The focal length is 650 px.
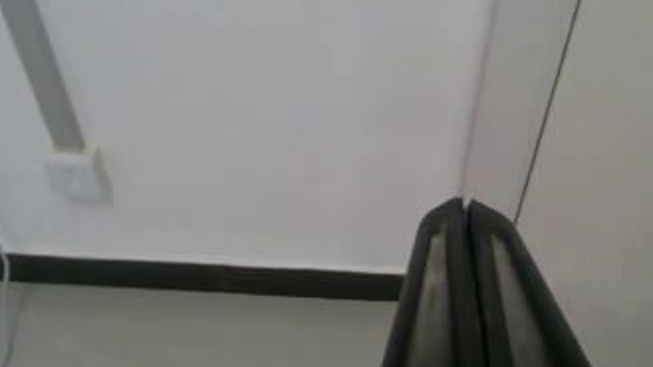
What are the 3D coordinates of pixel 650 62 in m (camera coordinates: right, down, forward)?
(0.282, -0.107, 0.545)

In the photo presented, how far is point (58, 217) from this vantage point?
3.913 ft

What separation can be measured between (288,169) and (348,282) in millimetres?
284

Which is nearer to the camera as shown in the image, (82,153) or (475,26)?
(475,26)

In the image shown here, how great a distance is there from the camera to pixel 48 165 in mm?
1074

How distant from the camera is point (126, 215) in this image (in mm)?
1175

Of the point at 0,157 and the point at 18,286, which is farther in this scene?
the point at 18,286

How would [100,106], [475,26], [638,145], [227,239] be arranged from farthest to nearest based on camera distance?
[227,239] → [100,106] → [475,26] → [638,145]

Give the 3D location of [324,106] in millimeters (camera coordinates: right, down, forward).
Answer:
(0, -114, 990)

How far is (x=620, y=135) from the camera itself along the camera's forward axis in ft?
1.973

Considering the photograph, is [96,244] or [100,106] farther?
[96,244]

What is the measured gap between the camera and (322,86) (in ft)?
3.173

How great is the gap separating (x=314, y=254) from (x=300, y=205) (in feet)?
0.416

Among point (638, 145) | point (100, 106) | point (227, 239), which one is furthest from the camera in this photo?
point (227, 239)

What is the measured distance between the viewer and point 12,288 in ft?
4.256

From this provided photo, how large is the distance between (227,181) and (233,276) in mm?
228

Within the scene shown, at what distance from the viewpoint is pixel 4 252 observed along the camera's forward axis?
1252 millimetres

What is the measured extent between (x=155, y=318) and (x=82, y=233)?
0.660 feet

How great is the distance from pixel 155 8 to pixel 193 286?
0.560 m

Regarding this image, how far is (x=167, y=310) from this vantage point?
1.256 m

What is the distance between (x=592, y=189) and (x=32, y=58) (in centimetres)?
76.3

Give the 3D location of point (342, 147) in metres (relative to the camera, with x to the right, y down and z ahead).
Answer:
(0.027, -0.055, 1.037)

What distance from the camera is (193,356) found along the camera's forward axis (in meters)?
1.186
